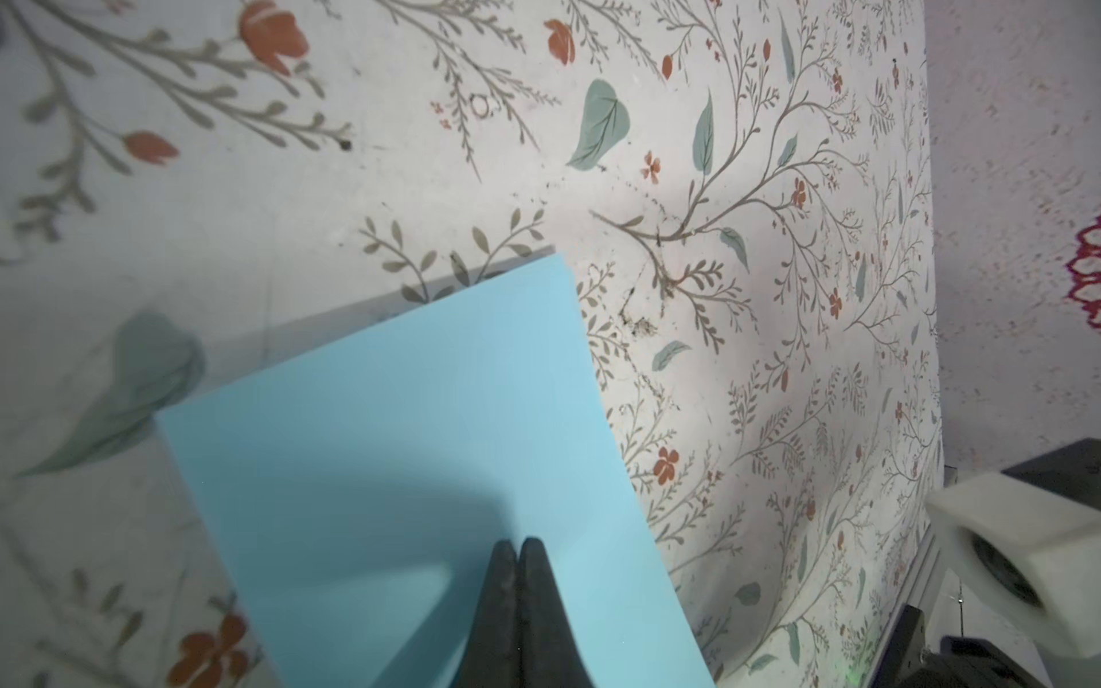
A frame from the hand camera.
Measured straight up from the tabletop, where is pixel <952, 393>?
It's 0 millimeters up.
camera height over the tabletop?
It's 90 millimeters up.
